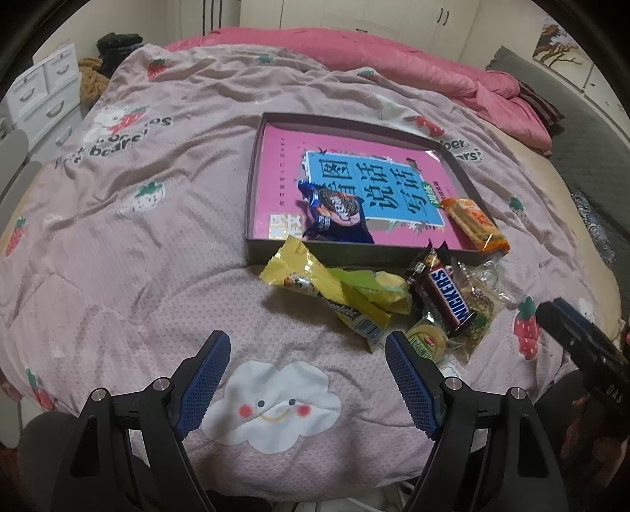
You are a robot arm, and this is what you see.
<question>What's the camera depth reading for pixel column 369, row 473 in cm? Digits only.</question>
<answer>14.3</answer>
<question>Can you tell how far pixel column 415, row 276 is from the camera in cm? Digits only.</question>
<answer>17.0</answer>
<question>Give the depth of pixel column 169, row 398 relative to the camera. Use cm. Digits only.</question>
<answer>6.5</answer>
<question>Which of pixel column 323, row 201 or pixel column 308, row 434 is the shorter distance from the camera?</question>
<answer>pixel column 308, row 434</answer>
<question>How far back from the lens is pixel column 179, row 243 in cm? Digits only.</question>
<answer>18.9</answer>
